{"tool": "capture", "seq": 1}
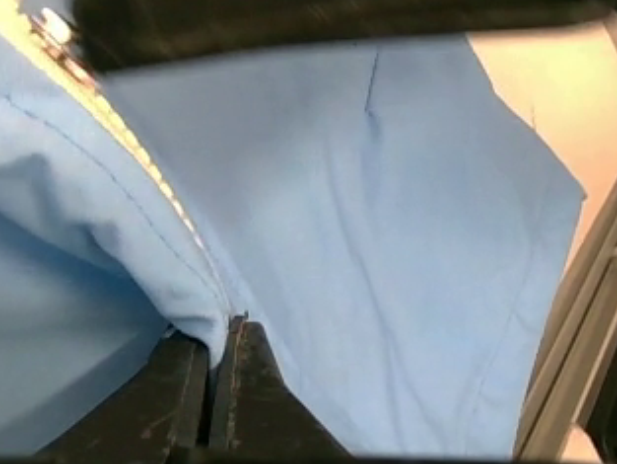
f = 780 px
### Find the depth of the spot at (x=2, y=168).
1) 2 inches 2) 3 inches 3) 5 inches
3

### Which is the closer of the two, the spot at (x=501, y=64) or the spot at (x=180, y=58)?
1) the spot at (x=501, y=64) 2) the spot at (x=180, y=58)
2

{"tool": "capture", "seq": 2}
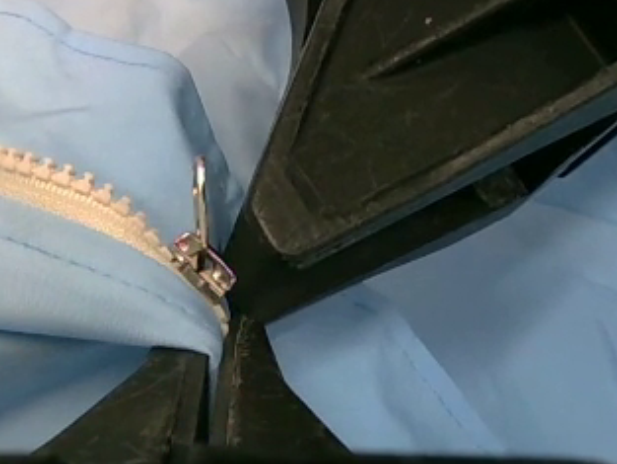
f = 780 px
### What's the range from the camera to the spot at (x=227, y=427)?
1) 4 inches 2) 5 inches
1

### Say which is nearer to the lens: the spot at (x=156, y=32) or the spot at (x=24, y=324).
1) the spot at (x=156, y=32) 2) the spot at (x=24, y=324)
2

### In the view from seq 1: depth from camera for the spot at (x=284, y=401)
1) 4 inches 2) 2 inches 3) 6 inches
1

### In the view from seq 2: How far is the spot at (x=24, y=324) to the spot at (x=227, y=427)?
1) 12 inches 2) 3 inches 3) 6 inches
2

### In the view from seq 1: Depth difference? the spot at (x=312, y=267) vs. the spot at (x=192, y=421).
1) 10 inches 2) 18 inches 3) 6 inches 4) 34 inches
3

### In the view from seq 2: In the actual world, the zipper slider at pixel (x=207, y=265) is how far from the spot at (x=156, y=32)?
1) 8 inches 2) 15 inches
1

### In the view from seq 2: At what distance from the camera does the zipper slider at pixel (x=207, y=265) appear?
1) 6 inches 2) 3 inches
1

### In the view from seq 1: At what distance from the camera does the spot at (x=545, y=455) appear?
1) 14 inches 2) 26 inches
1

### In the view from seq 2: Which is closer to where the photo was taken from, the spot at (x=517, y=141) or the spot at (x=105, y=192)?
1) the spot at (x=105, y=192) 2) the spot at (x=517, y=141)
2

